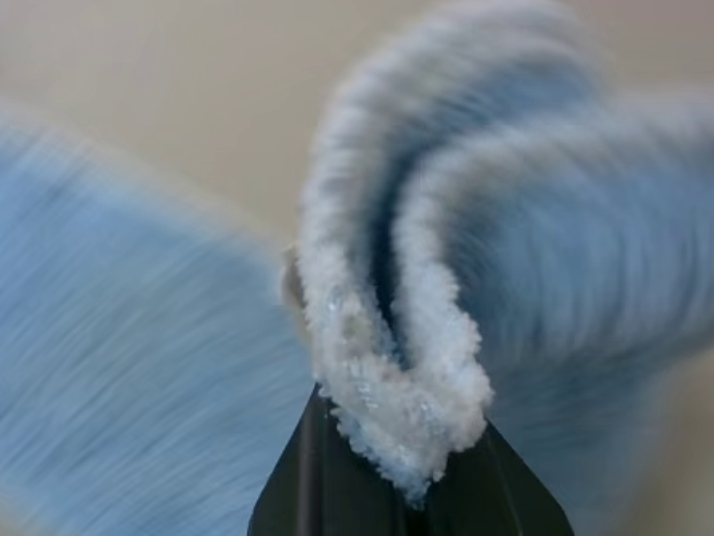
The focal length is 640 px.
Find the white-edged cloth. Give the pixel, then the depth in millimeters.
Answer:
(405, 355), 73 millimeters

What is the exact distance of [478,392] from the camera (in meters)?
0.070

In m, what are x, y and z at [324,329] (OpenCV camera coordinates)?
(-0.004, 0.007, 0.072)

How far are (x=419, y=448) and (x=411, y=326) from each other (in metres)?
0.015

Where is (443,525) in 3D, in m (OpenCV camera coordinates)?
(0.009, 0.026, 0.062)

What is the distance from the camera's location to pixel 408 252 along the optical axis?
78 millimetres

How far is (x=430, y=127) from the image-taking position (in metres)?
0.090

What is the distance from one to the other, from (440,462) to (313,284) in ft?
0.081

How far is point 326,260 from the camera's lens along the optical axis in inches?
2.94

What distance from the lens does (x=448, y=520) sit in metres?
0.062

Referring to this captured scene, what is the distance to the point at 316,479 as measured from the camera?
0.209 ft

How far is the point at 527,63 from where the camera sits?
0.312ft

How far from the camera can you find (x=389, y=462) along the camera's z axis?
0.065 m

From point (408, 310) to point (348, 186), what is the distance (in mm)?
18
